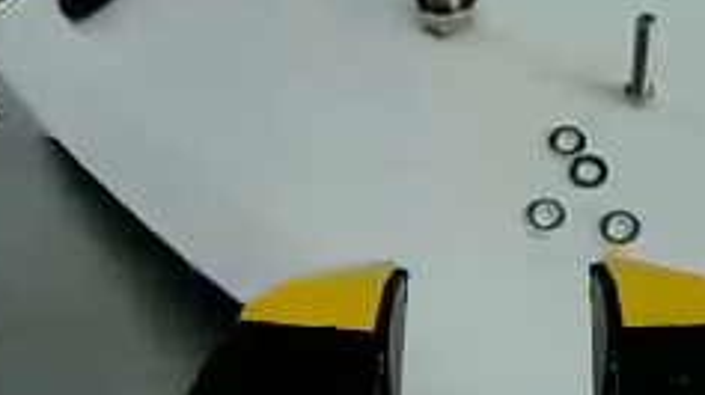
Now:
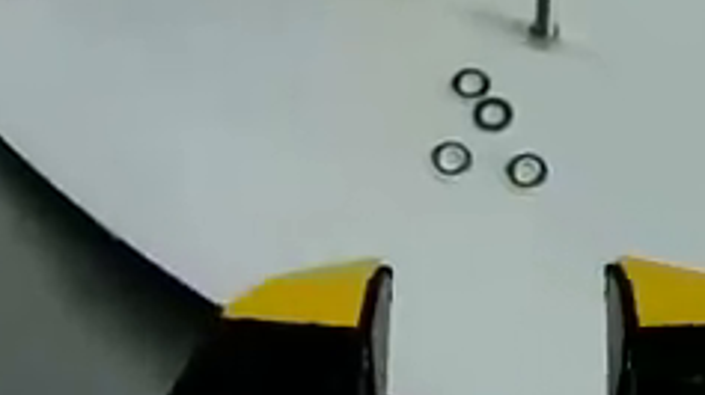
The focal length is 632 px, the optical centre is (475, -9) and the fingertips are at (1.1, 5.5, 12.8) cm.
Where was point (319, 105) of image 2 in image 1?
[416, 160]
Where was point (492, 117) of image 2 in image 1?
[587, 174]
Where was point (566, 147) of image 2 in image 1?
[658, 203]
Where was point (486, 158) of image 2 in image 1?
[580, 215]
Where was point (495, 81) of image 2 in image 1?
[591, 139]
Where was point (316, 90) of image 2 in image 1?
[413, 145]
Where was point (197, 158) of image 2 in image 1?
[291, 206]
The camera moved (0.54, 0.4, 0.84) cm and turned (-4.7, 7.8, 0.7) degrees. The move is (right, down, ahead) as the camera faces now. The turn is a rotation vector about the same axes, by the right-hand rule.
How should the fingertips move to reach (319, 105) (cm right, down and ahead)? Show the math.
In image 1: (416, 160)
Lens distortion: too large to triangulate
Depth ≈ 30.5 cm
Right of the camera ≈ -7.8 cm
Down from the camera ≈ 5.7 cm
Offset = (right, down, depth) − fingertips = (-7.8, 5.7, 30.5) − (1.1, 5.5, 12.8) = (-8.9, 0.2, 17.7) cm
Between the fingers? no
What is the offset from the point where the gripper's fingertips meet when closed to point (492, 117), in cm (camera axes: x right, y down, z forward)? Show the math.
In image 1: (587, 174)
Lens distortion: small
Without the rotation = (587, 174) rotated by (4.7, -7.8, -0.7) degrees = (500, 116)
Parallax in x = 500 − 492 = 8 px, too small to triangulate
Depth ≈ 29.9 cm
Right of the camera = (x − centre x) × depth / focal length = (492 − 475) × 29.9 / 632 = 0.8 cm
Down from the camera = (y − centre y) × depth / focal length = (117 − (-9)) × 29.9 / 632 = 6.0 cm
Offset = (right, down, depth) − fingertips = (0.8, 6.0, 29.9) − (1.1, 5.5, 12.8) = (-0.3, 0.5, 17.1) cm
Between the fingers? no
